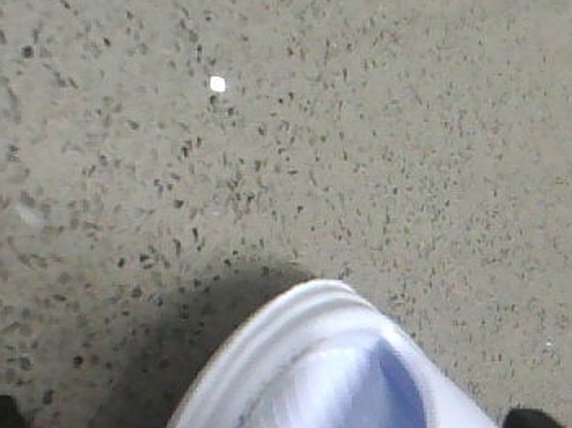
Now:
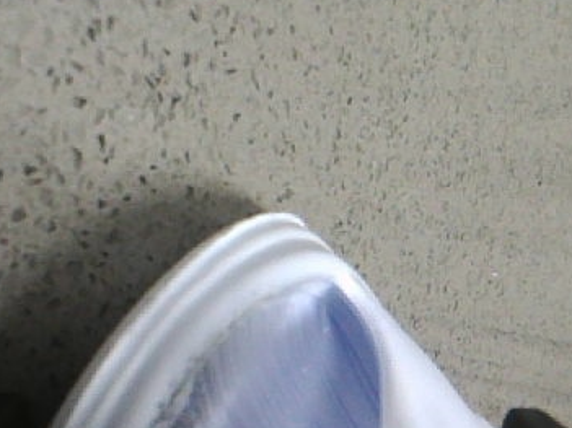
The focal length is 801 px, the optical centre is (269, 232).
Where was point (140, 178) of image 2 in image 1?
[226, 261]
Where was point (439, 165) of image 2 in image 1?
[483, 243]
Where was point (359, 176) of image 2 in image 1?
[409, 255]
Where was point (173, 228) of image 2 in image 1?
[253, 302]
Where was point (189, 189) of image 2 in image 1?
[265, 269]
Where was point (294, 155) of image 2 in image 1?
[350, 238]
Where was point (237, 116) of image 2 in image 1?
[300, 208]
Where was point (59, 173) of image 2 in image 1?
[165, 259]
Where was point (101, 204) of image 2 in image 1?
[197, 283]
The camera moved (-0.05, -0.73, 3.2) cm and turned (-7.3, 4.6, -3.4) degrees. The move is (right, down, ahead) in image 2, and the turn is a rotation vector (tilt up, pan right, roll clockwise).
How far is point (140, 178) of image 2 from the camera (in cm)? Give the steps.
Match in image 1: (226, 261)
Lens distortion: small
With the camera's turn undone = (226, 261) rotated by (7.3, -4.6, 3.4) degrees = (162, 154)
Parallax in y = 154 − 178 = -24 px
Pixels from centre = 154 − 232 = -78 px
Depth = (focal length × move down − pixels from centre × move ahead) / parallax = (801 × (-0.73) − (-78) × 3.2) / (-24) = (-584.73 − (-249.6)) / (-24) = -335.13 / (-24) = 14.0 cm
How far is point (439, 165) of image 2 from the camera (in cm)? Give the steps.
Match in image 1: (483, 243)
Lens distortion: small
With the camera's turn undone = (483, 243) rotated by (7.3, -4.6, 3.4) degrees = (418, 152)
Parallax in x = 418 − 439 = -21 px
Pixels from centre = 418 − 269 = 149 px
Depth = (focal length × move right − pixels from centre × move ahead) / parallax = (801 × (-0.05) − 149 × 3.2) / (-21) = (-40.05 − 476.8) / (-21) = -516.85 / (-21) = 24.6 cm
